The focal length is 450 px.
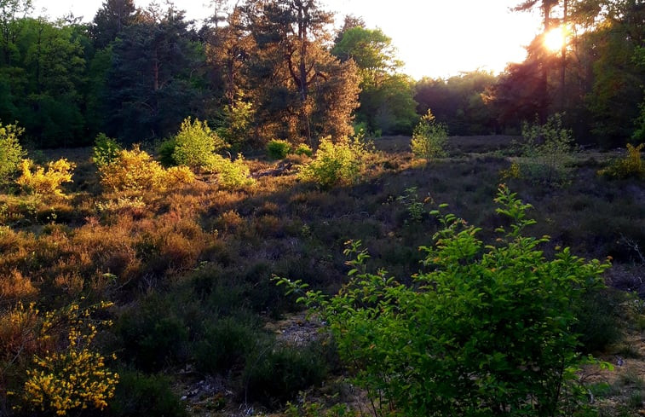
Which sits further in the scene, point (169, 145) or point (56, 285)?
point (169, 145)

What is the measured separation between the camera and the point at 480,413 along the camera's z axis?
2.20m

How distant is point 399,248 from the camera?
750 cm

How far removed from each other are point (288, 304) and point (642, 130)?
16.8 m

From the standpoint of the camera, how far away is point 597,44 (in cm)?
2916

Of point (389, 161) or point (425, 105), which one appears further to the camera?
point (425, 105)

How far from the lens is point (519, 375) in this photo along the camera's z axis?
2227mm

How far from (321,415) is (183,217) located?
7.05m

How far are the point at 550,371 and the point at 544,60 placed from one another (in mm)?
32292

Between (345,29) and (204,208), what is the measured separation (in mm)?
53531

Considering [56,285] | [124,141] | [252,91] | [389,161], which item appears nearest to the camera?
[56,285]

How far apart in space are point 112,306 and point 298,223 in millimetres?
4551

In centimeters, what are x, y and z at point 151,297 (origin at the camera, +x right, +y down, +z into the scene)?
(-204, 105, 534)

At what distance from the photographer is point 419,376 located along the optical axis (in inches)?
94.3

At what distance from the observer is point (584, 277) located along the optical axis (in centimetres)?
241

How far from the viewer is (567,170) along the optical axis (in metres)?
13.3

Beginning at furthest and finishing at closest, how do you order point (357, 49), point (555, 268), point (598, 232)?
point (357, 49), point (598, 232), point (555, 268)

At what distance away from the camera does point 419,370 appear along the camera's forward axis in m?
2.33

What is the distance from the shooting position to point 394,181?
1427cm

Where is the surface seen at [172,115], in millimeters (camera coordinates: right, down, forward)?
(-12200, -7556, 36531)

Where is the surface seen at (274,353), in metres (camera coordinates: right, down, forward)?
(-0.43, 1.31, 4.07)

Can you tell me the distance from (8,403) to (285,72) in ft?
80.3

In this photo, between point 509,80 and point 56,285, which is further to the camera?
point 509,80
